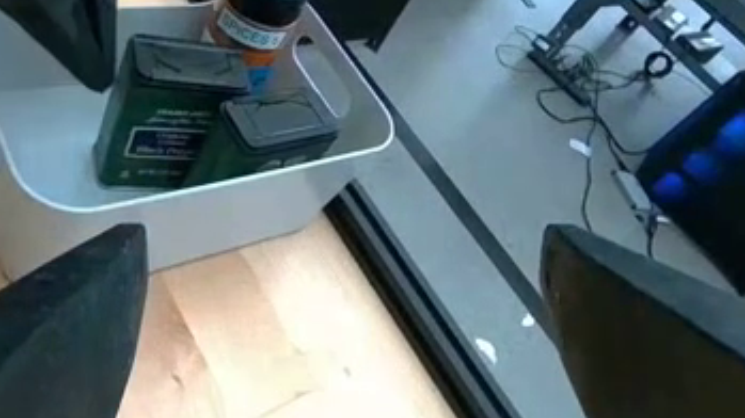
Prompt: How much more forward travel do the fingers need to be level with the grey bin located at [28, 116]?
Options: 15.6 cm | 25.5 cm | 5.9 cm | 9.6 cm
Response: 25.5 cm

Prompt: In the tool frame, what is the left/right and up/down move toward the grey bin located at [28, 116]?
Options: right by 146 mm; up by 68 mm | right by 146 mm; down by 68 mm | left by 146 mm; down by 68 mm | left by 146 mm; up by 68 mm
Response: left by 146 mm; down by 68 mm

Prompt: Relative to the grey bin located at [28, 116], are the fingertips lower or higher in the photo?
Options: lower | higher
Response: lower

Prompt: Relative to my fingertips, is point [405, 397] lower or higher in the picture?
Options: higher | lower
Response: lower

